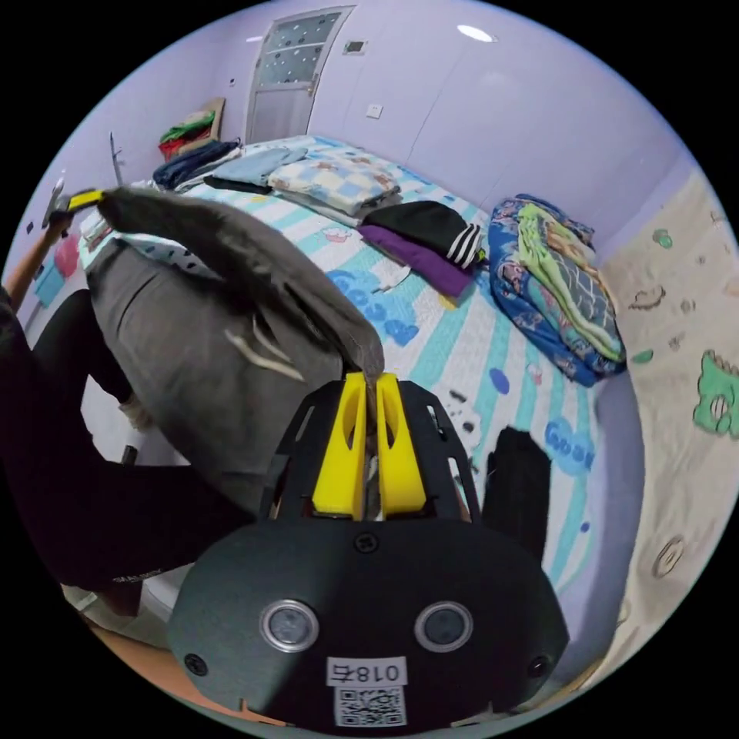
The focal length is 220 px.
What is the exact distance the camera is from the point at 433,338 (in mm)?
440

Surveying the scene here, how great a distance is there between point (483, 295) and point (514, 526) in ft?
1.894

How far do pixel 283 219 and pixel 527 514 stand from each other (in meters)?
0.913

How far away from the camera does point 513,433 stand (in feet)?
1.287

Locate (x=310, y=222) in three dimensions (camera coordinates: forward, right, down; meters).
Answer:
(0.489, -0.170, -0.421)

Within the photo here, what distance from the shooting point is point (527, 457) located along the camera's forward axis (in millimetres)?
381

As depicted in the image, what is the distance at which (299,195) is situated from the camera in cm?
47.9

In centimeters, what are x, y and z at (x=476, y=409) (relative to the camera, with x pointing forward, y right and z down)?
(39.9, 20.5, 6.2)

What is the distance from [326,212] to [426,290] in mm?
365

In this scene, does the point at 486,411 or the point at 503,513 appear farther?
the point at 486,411

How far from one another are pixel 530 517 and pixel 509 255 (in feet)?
2.157

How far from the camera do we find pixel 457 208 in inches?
31.83

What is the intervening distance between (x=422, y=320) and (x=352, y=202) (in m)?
0.366

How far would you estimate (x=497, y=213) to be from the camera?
29.46 inches

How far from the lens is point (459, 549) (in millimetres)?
42

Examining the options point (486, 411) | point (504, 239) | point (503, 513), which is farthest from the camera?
point (504, 239)

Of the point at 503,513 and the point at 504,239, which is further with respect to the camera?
the point at 504,239

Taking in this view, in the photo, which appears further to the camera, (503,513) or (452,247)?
(452,247)

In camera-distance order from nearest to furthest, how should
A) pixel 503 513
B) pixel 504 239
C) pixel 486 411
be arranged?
1. pixel 503 513
2. pixel 486 411
3. pixel 504 239

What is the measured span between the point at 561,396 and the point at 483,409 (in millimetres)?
346

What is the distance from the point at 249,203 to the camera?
18.58 inches

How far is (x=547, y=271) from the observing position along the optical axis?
1.334ft

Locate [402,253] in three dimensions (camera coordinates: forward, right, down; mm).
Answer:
(471, 72, -299)
